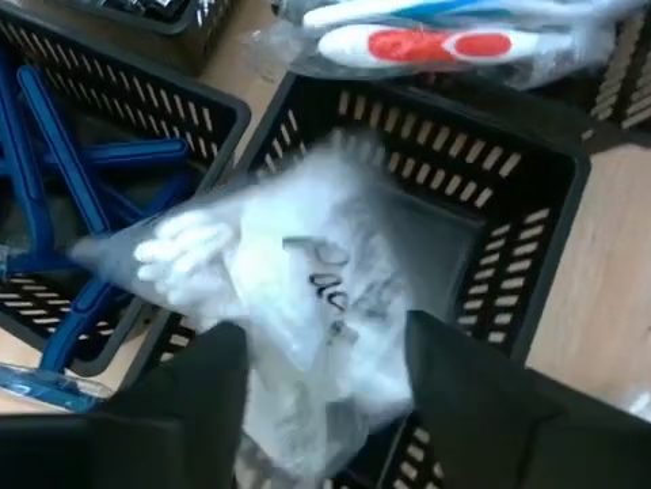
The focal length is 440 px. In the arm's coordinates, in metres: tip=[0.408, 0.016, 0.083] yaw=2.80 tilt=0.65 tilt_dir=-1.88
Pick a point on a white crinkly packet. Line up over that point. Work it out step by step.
White crinkly packet: at (296, 299)
Where the gripper would land: (323, 331)
Offset right in the image ≈ -0.007 m
Offset up in the image ≈ 0.008 m
Image right, in the arm's axes = (cos(yaw), sin(yaw)) = (cos(2.80), sin(2.80)) = (-0.942, 0.335)
Image up, in the arm's axes = (-sin(yaw), cos(yaw)) = (-0.335, -0.942)
Move = offset right × image right + offset up × image up = -0.007 × (-0.942, 0.335) + 0.008 × (-0.335, -0.942) = (0.004, -0.010) m
Target = tip + move = (0.408, 0.016) + (0.004, -0.010) = (0.412, 0.006) m
Distance to move = √(0.004² + (-0.010)²) = 0.011 m
Lined up before moving (within 0.02 m)? 0.011 < 0.02, so yes
